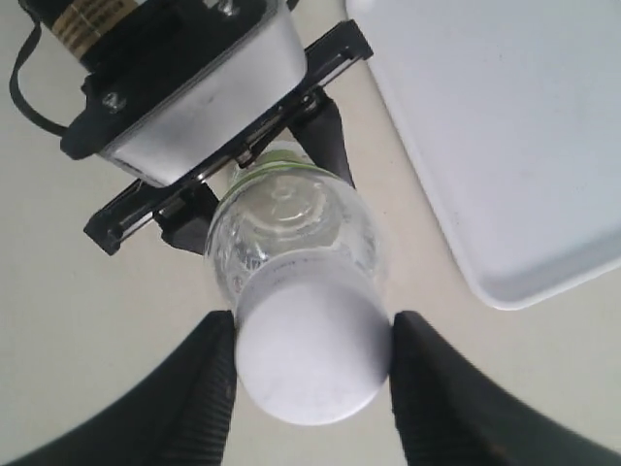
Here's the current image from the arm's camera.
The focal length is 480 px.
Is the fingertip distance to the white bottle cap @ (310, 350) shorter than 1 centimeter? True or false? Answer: False
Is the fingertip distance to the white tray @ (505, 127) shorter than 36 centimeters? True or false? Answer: True
